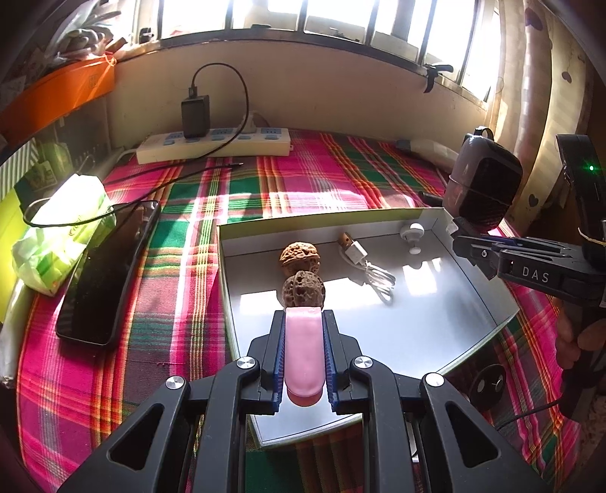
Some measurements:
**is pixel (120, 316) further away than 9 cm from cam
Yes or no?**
Yes

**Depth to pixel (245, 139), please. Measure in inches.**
12.4 in

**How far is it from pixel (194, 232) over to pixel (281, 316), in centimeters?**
14.4 cm

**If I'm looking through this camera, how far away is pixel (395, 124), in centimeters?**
45.5 cm

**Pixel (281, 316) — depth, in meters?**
0.110 m

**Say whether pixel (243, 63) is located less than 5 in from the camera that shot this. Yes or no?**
No

